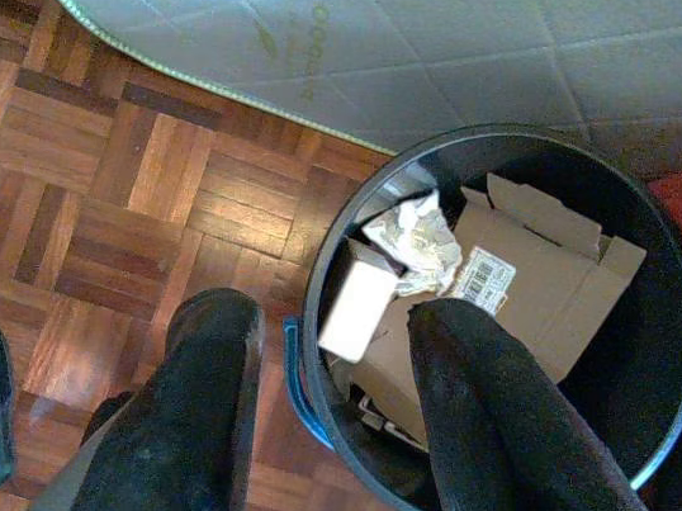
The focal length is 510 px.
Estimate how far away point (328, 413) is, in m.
0.368
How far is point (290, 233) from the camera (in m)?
0.614
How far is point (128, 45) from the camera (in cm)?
54.4
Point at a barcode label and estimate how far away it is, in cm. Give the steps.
Position in the image: (486, 277)
Endpoints: (462, 270), (504, 291)
Size in the image = sqrt((504 - 462)**2 + (291 - 270)**2) = 47 px
Actual size ~ 4.0 cm
Distance = focal length * actual size / size in the image = 510 * 4.0 / 47 = 43.4 cm
